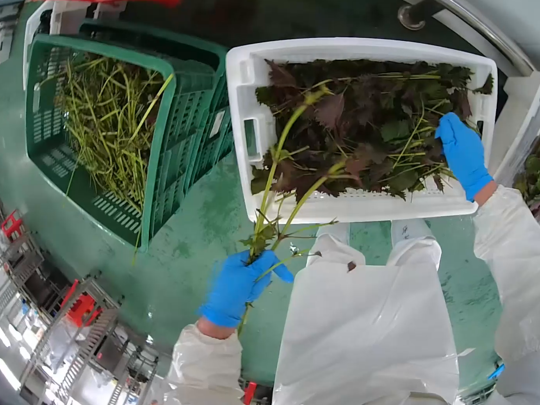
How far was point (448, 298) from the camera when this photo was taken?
1.116 meters

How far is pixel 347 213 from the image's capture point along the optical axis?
20.93 inches

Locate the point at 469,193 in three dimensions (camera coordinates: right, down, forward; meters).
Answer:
(0.304, -0.010, 0.276)

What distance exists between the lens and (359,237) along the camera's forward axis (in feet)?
3.278

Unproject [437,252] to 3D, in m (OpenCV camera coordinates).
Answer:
(0.500, 0.163, 0.589)

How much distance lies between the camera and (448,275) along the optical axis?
1046 mm

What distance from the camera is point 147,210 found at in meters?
0.419

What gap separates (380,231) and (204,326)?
89.2 centimetres

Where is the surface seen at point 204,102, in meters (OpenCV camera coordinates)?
(-0.145, -0.210, 0.472)

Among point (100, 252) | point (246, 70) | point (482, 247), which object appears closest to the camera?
point (482, 247)

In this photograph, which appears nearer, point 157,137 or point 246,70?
point 157,137

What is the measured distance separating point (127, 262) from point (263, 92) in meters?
1.609

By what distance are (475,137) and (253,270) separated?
1.260 feet

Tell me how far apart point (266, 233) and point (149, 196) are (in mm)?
238

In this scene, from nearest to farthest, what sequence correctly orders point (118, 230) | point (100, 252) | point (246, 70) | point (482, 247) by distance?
1. point (482, 247)
2. point (246, 70)
3. point (118, 230)
4. point (100, 252)

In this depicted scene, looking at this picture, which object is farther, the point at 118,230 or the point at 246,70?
the point at 118,230

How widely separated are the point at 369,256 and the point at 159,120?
41.04 inches

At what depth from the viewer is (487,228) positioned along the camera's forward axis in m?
0.241

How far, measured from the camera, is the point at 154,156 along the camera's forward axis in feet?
1.186

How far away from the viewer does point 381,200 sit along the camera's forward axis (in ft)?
1.752

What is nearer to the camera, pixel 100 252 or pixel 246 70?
pixel 246 70

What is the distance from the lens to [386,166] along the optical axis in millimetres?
535

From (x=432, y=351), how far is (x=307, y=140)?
555 mm
